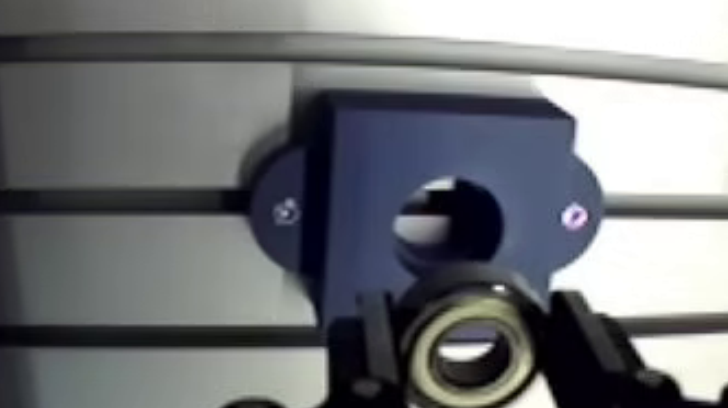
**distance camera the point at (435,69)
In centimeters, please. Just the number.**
26.3

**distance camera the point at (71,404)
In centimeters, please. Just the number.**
28.5

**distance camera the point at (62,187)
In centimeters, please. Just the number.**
25.6

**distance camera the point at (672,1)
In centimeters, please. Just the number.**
26.7

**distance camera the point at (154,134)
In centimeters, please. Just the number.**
25.6

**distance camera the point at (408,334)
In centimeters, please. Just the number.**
17.2

